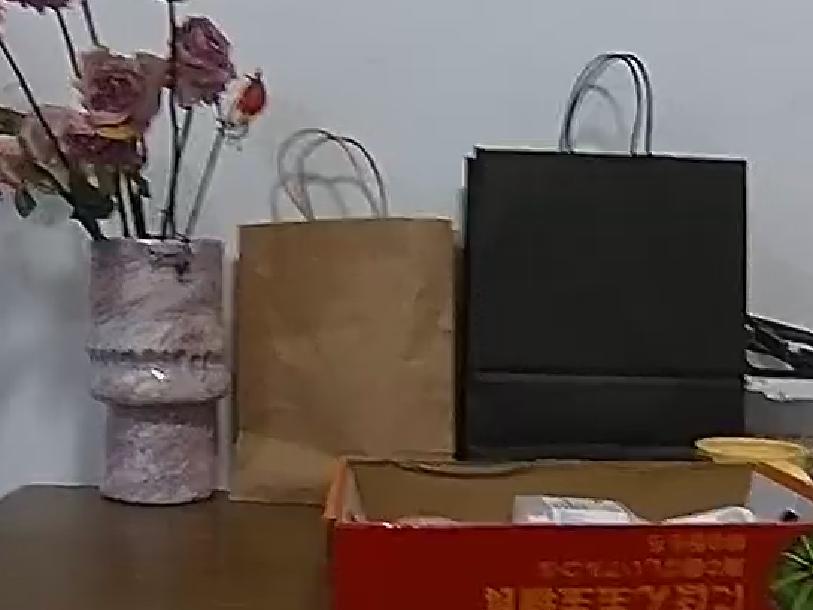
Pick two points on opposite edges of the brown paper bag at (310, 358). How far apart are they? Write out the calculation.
Real size: about 21.1 cm
Opposite edges: (234, 357), (453, 361)
Apparent size = sqrt((453 - 234)^2 + (361 - 357)^2) = 219 px
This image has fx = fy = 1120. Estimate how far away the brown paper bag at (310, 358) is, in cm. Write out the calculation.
Distance from the camera = focal length * real size / apparent size = 1120 * 21.1 / 219 = 107.9 cm
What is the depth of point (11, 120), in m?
0.937
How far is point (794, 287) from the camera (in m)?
1.094
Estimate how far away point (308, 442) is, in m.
1.035
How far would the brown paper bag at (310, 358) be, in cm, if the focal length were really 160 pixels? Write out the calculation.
Distance from the camera = focal length * real size / apparent size = 160 * 21.1 / 219 = 15.4 cm
